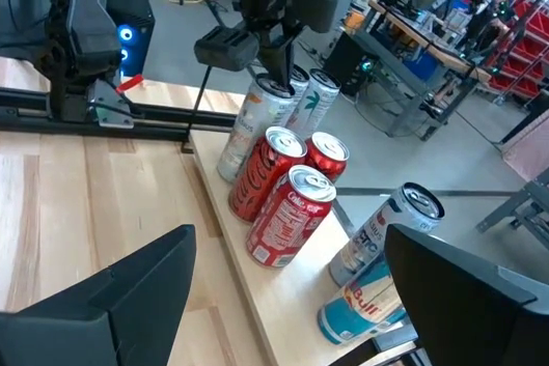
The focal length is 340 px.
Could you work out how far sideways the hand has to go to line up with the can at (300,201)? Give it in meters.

0.024 meters to the right

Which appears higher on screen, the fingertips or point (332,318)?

the fingertips

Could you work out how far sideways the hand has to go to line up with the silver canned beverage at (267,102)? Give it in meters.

0.010 meters to the left

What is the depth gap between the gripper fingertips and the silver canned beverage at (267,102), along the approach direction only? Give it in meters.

0.324 meters

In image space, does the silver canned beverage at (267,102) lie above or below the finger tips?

above

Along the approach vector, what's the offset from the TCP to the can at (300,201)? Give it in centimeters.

22.1 centimeters

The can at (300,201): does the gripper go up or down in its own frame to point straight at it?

down

